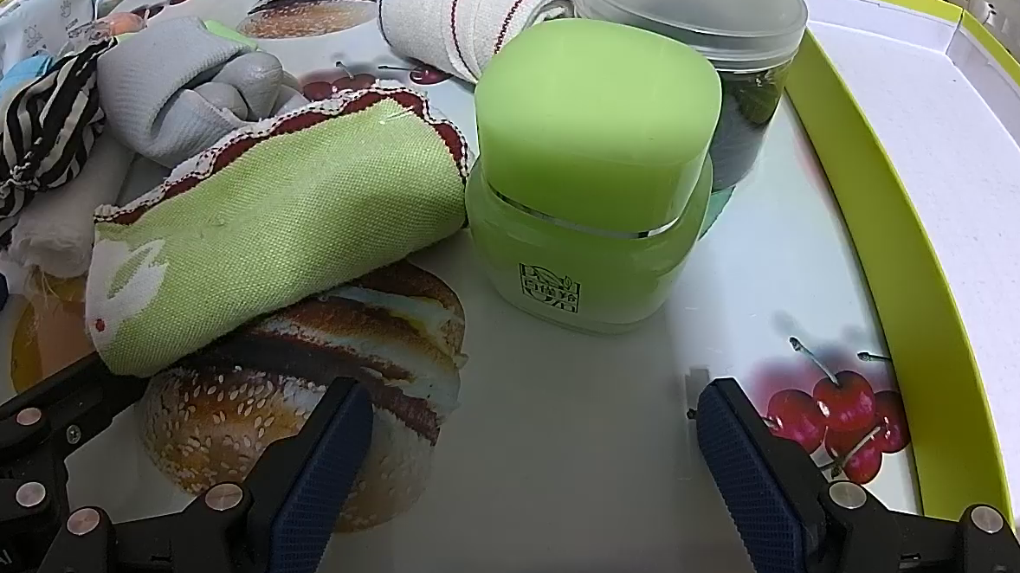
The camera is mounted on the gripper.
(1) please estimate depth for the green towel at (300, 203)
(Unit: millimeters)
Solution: About 116 millimeters.
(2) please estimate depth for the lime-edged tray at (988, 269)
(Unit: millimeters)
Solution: About 139 millimeters.
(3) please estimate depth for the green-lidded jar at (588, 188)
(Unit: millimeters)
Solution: About 91 millimeters.
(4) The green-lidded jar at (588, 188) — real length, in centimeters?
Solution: About 7.0 centimeters.
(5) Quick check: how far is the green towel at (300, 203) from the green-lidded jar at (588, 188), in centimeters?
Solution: About 6.8 centimeters.
